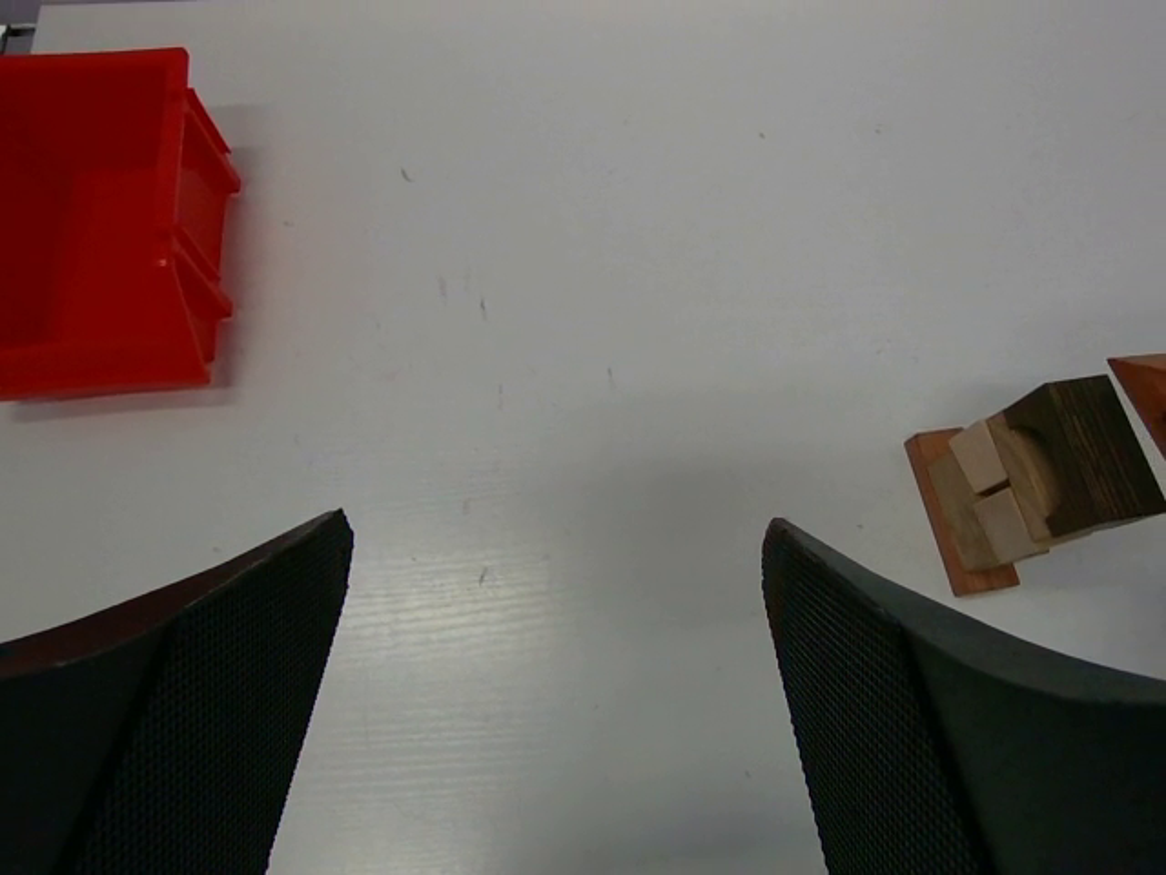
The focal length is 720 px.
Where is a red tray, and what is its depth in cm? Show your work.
Location: (92, 219)
Endpoints: (121, 51), (121, 392)
Apparent size = 392 - 51 = 341 px
Real size ≈ 18.6 cm
Distance = focal length × real size / apparent size = 720 × 18.6 / 341 = 39.3 cm
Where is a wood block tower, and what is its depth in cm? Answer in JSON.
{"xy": [1030, 483], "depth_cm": 30.8}
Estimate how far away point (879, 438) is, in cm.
40.7
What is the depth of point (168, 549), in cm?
37.5
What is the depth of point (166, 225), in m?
0.350
